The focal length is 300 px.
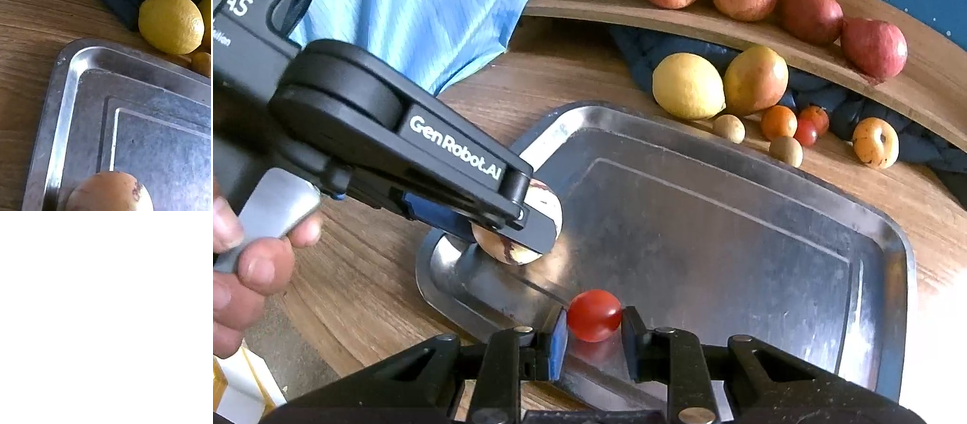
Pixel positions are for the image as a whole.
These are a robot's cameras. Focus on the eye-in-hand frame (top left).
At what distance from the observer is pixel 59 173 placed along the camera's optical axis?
177 mm

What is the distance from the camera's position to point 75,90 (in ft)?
0.702

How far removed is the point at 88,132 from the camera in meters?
0.202

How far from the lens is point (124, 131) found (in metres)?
0.212

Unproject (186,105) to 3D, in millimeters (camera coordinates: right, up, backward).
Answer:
(69, 1, -248)

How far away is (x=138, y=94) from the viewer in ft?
0.768

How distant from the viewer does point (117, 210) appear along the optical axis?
131mm

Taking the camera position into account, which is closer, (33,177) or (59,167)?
(33,177)

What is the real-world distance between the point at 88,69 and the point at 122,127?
0.174ft

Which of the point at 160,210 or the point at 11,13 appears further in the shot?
the point at 11,13

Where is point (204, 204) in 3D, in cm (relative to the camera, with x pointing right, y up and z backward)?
(7.4, -7.2, -20.5)

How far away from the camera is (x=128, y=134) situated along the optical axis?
212mm

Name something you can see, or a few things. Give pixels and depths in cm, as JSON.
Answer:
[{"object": "rectangular steel tray", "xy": [186, 137], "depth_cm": 23.1}, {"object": "yellow lemon", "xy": [171, 22], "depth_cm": 24.0}]

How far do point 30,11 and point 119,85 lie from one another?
0.102 metres

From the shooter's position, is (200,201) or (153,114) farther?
(153,114)

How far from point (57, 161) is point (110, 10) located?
0.166 meters

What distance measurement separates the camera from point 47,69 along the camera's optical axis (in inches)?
8.54

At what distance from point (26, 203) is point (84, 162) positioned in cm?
5.2
